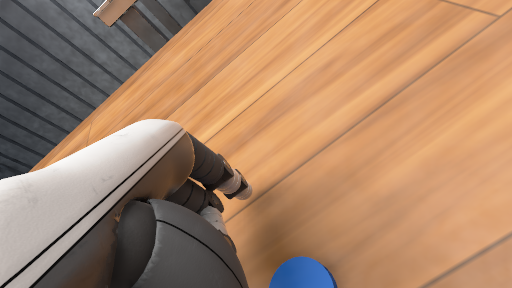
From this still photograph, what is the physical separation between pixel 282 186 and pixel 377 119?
0.363 feet

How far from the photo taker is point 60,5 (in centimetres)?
211.9

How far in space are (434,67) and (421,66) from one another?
0.012m

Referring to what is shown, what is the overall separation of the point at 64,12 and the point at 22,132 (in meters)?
1.190

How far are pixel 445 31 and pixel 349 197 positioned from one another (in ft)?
0.618

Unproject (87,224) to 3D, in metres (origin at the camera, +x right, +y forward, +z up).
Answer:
(-0.047, 0.081, -0.023)

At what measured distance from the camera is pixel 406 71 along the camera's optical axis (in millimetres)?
280

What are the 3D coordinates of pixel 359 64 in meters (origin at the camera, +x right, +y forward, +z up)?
(0.115, 0.321, 0.088)

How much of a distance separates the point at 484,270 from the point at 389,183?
79mm

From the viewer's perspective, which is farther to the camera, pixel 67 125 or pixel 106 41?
pixel 67 125

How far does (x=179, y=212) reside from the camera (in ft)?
0.347

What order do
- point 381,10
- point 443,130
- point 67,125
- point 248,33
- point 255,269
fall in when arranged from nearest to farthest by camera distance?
point 443,130 → point 255,269 → point 381,10 → point 248,33 → point 67,125

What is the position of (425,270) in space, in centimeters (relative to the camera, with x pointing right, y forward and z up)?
(11.0, 18.7, -8.2)

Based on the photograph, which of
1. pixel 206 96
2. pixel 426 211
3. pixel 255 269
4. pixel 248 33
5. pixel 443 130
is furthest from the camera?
pixel 248 33

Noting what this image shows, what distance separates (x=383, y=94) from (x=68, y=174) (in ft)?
0.887

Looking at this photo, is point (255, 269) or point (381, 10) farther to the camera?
point (381, 10)

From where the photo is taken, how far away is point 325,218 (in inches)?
9.69

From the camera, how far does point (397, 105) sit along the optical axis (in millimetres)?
265

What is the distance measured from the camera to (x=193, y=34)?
68.8 cm

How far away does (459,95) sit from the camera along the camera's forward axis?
0.237m

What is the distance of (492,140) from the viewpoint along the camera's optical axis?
205 millimetres

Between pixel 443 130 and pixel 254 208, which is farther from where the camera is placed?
pixel 254 208

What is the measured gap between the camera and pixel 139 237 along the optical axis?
0.303 feet
